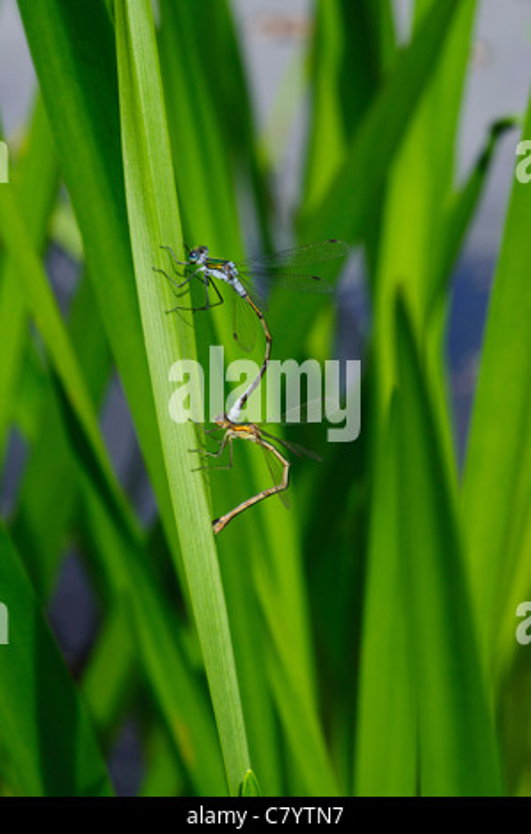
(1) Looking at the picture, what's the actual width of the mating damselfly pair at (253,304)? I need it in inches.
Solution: 1.1 inches
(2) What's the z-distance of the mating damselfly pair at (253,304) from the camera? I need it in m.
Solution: 0.204 meters
